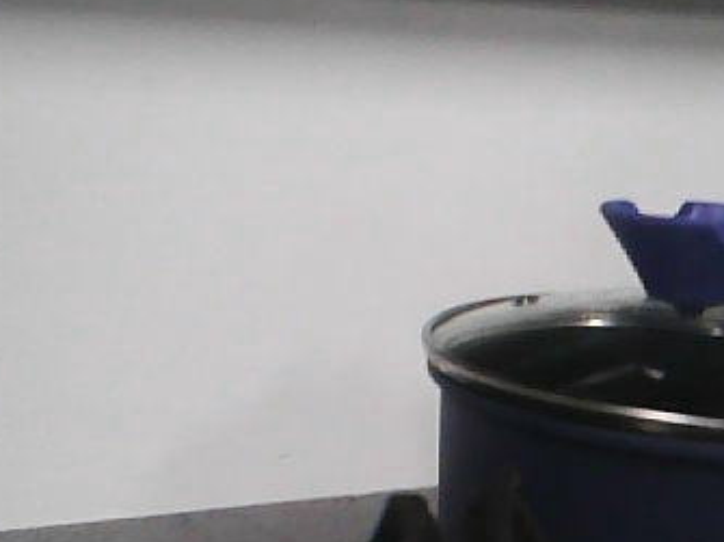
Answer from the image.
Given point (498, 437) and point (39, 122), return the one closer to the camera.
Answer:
point (498, 437)
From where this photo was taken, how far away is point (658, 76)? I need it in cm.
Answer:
60.7
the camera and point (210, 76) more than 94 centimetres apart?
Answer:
no
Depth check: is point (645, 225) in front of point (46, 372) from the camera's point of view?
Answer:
yes
